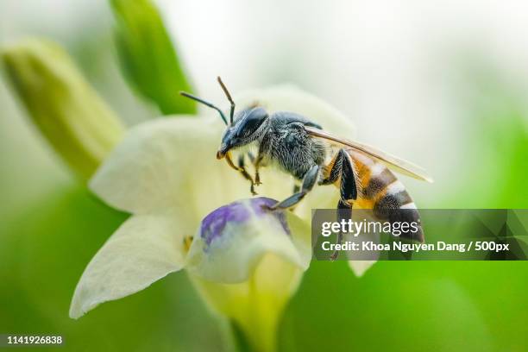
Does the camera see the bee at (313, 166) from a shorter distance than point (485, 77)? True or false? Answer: True.
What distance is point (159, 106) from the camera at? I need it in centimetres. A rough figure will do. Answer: 6
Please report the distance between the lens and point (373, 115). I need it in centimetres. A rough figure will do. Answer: 7
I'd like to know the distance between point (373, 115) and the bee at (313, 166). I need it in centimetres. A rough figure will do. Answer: 2
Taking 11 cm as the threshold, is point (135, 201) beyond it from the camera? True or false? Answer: False.
